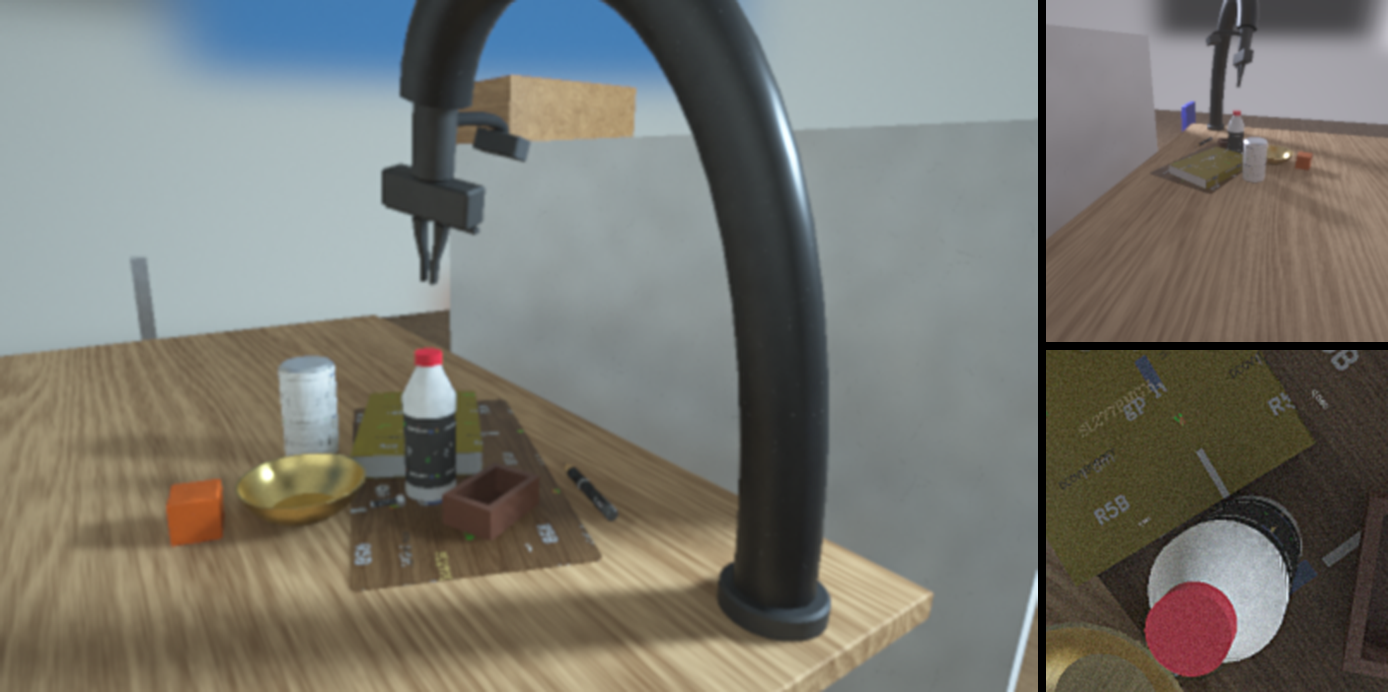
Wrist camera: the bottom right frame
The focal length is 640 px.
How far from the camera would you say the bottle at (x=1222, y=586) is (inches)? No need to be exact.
9in.
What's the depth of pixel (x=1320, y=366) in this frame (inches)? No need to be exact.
14in.
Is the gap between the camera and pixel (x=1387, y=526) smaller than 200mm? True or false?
False.
